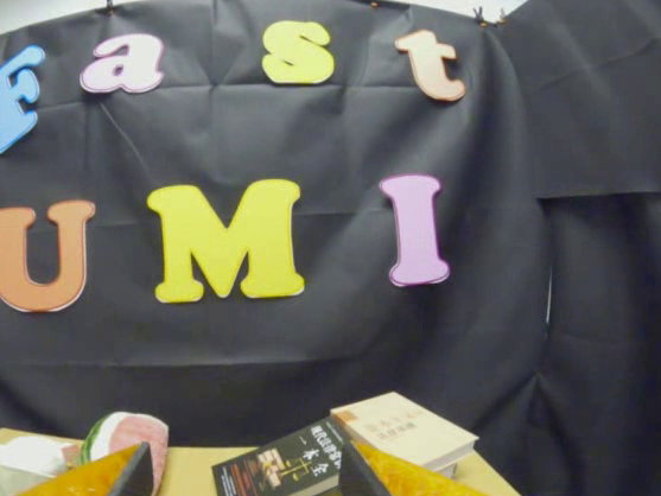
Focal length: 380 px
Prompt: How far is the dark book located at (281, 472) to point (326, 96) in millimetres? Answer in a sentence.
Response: Between the dark book located at (281, 472) and point (326, 96), the distance is 972 mm.

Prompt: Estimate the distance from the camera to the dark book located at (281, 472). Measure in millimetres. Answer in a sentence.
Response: From where the picture was taken, the dark book located at (281, 472) is about 526 mm away.

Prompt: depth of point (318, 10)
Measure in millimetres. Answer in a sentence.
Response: Looking through the camera, point (318, 10) is about 944 mm away.

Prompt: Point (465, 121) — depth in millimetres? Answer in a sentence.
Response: Looking through the camera, point (465, 121) is about 1010 mm away.

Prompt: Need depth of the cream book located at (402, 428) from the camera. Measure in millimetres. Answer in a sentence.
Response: The cream book located at (402, 428) has a depth from the camera of 596 mm.

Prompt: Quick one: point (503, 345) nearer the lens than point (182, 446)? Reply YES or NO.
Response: NO

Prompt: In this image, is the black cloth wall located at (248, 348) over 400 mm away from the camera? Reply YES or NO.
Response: YES

